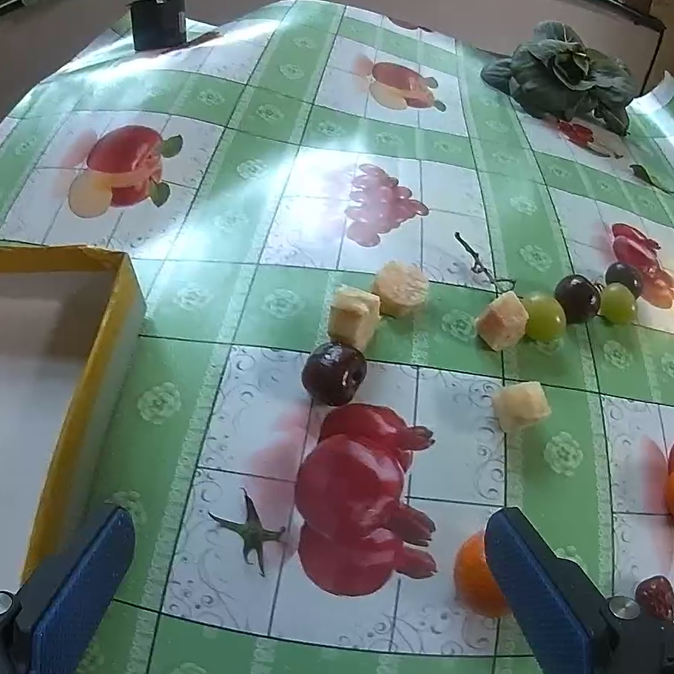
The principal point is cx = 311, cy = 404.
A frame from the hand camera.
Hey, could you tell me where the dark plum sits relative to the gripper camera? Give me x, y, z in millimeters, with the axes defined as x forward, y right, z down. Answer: (199, 11, -8)
